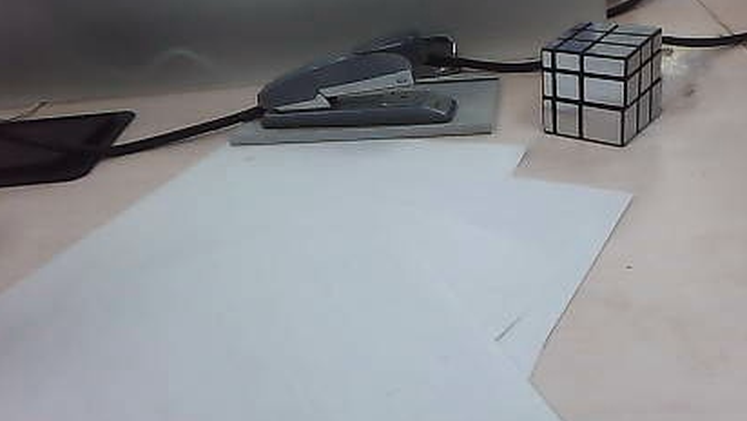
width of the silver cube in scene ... 76 millimetres.
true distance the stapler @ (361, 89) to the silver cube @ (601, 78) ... 167 millimetres.
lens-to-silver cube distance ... 497 millimetres.
